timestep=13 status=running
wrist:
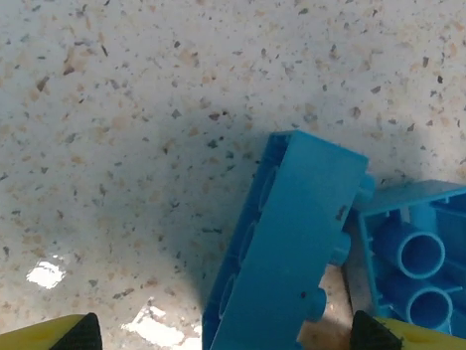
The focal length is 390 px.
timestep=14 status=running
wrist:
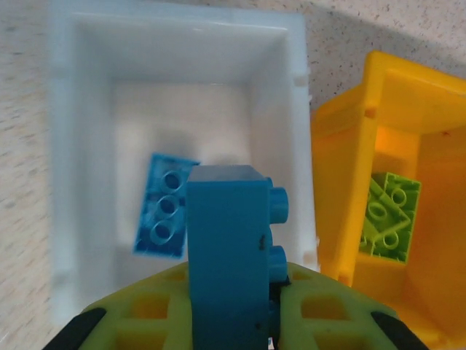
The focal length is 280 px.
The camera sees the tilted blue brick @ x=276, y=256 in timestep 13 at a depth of 0.090 m.
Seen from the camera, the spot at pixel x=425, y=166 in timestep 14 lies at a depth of 0.232 m.
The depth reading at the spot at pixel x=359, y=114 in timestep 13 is 0.121 m.
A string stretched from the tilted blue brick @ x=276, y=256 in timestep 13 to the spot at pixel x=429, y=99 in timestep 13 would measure 0.073 m.
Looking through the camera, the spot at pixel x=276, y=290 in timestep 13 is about 0.091 m away.
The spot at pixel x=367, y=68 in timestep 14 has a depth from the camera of 0.153 m.
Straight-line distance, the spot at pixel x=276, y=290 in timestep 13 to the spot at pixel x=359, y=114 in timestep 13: 0.061 m.
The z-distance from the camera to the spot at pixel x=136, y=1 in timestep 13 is 0.113 m.
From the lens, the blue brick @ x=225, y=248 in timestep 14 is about 0.062 m away.
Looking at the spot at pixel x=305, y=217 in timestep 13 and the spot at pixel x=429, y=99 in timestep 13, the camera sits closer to the spot at pixel x=305, y=217 in timestep 13.
